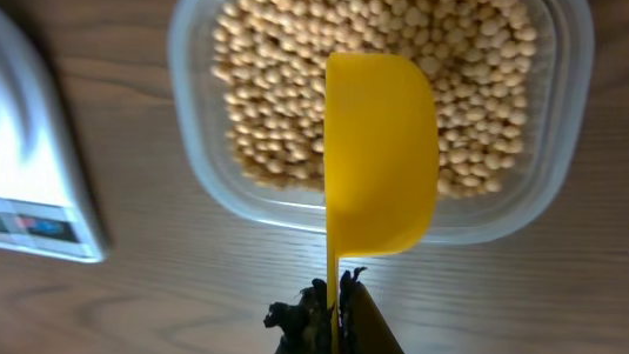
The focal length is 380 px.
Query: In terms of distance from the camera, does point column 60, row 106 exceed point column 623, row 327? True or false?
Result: True
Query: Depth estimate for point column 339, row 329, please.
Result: 0.074 meters
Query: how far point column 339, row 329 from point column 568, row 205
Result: 0.200 meters
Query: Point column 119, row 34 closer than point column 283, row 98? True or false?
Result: False
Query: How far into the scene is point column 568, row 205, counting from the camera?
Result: 0.215 meters
